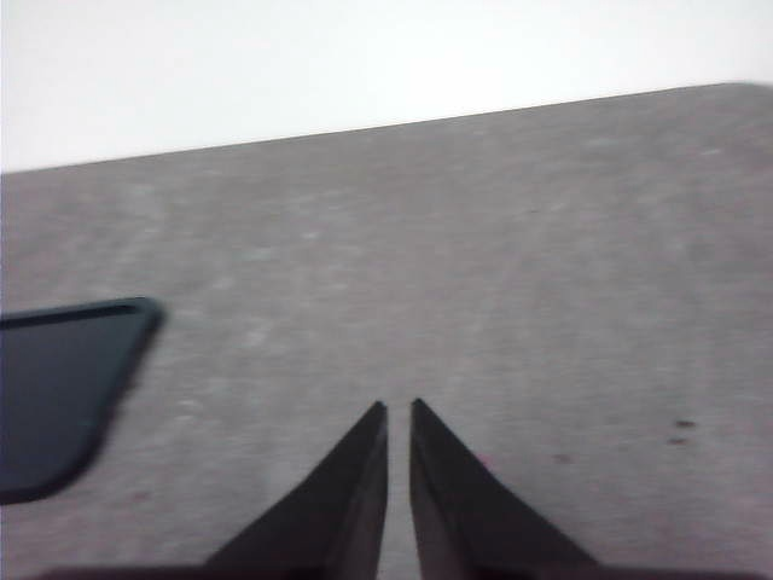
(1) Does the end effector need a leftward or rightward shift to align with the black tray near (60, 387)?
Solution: left
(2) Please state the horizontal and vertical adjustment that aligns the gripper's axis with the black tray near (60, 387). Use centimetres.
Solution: left 19.9 cm / down 10.0 cm
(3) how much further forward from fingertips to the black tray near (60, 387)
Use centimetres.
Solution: 17.8 cm
